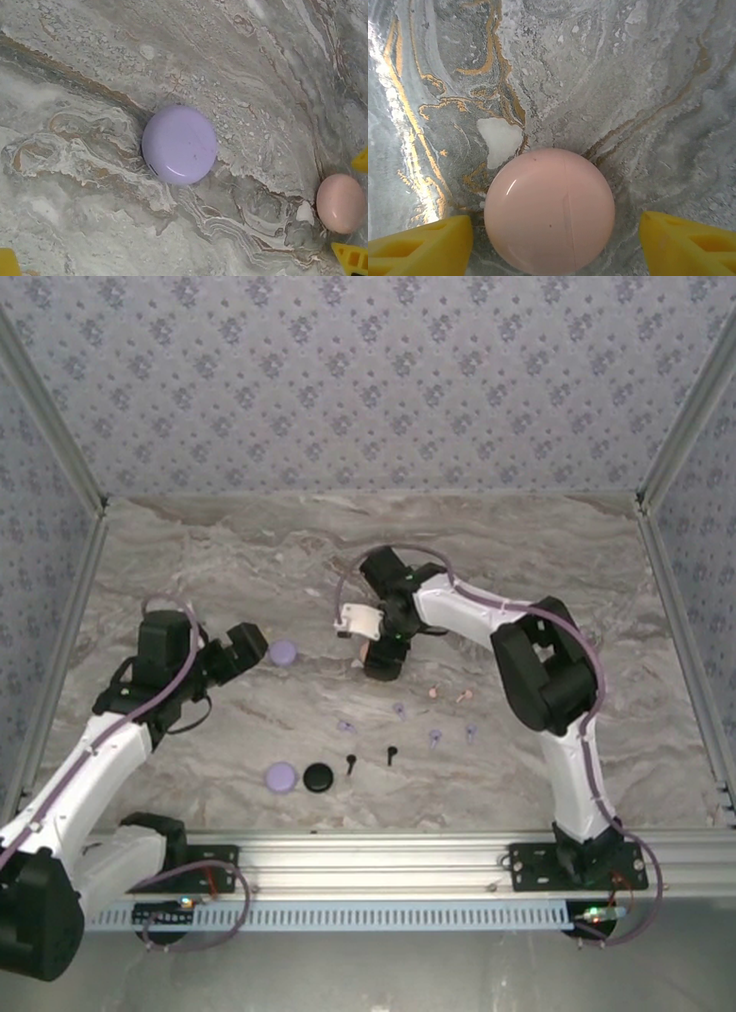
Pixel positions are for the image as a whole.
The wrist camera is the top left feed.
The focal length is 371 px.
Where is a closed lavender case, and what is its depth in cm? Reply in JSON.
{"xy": [179, 145], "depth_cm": 22.2}
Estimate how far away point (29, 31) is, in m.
0.203
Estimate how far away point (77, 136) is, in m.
0.209
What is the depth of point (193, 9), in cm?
27.0
